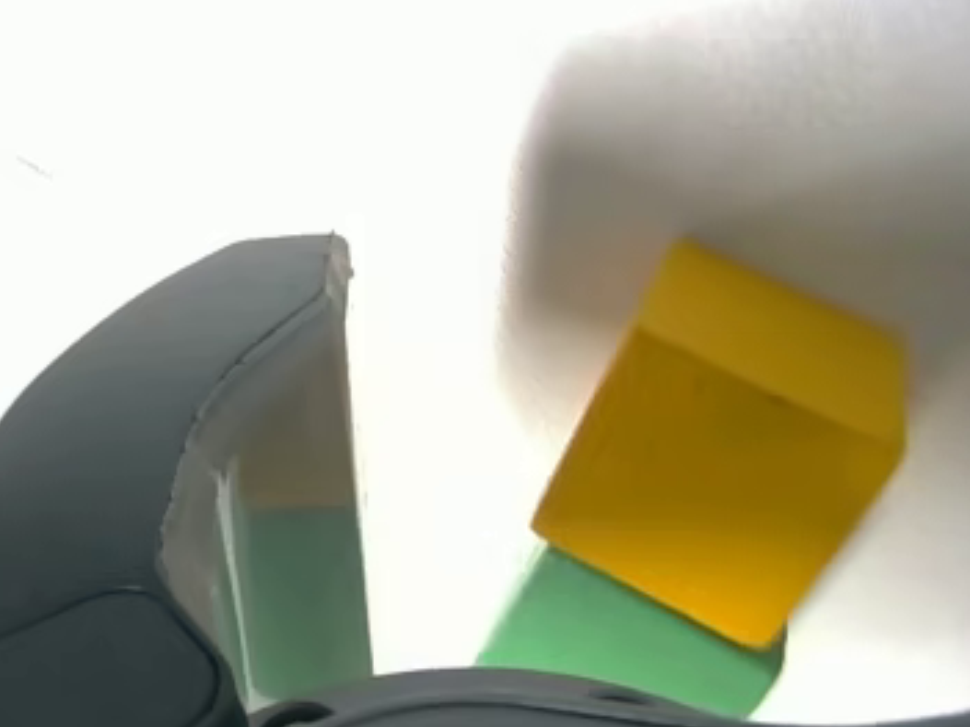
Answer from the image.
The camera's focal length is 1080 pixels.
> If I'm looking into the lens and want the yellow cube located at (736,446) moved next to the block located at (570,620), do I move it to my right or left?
Right
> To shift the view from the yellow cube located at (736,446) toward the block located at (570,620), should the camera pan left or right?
Left
